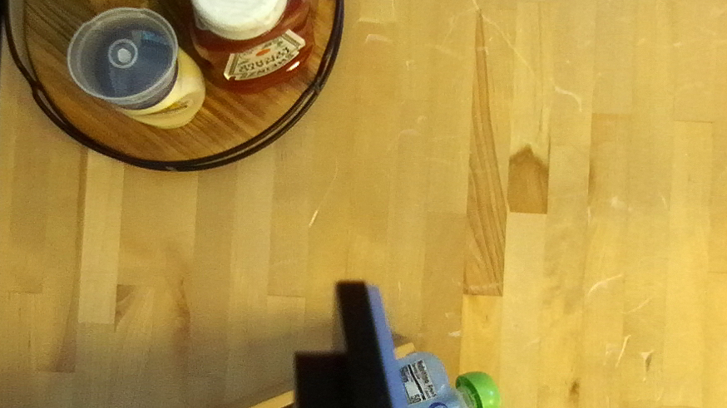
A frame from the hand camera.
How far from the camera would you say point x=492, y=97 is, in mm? 653 mm
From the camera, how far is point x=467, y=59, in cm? 65.5 cm
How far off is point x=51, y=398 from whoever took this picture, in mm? 625 mm
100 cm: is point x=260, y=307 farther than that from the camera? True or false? false
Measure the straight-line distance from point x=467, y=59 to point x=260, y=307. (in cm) 23.5 cm
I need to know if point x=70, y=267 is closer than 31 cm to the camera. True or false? false
